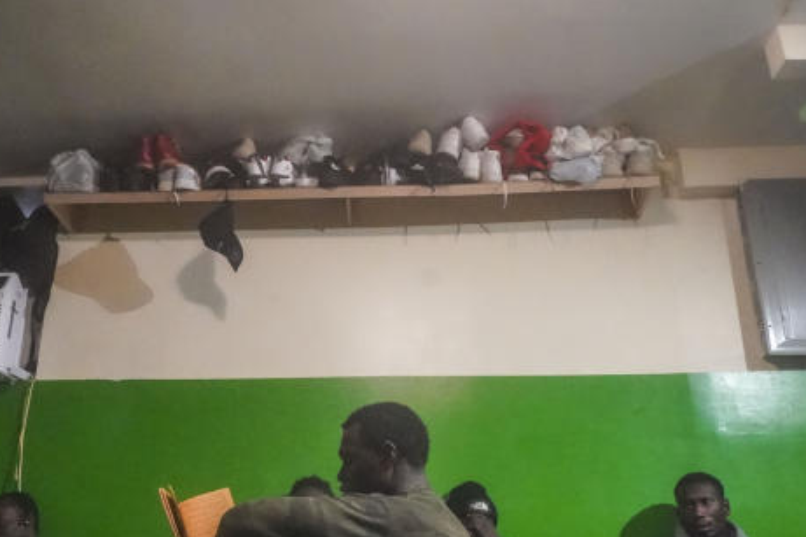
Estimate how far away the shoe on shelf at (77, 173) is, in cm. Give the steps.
Edges: (47, 170), (101, 170)
Real span ≈ 28.2 cm
Apparent span = 101 − 47 = 54 px
Focal length ≈ 730 px
Depth = focal length × real span ÷ apparent span = 730 × 28.2 ÷ 54 = 381.2 cm
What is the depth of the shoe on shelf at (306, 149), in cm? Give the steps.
Edges: (279, 150), (334, 147)
Real span ≈ 28.3 cm
Apparent span = √((334 − 279)² + (150 − 147)²) = 55 px
Depth = focal length × real span ÷ apparent span = 730 × 28.3 ÷ 55 = 375.6 cm
